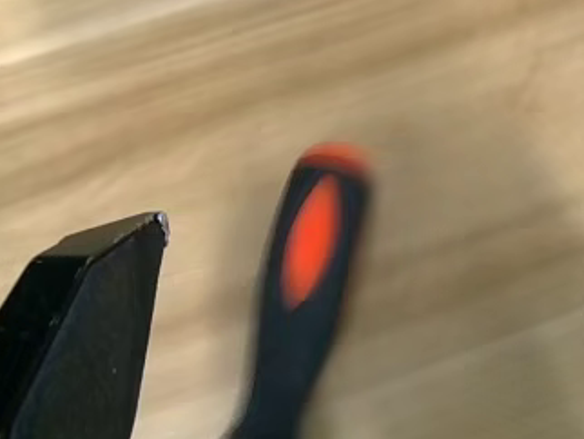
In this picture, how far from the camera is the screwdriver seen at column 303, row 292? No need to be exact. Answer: 19cm
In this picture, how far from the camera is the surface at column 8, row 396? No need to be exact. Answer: 7cm
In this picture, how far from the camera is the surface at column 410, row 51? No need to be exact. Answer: 22cm
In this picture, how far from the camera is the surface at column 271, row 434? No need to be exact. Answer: 18cm
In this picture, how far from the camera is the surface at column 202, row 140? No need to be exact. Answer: 22cm
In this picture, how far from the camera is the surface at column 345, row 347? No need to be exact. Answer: 19cm
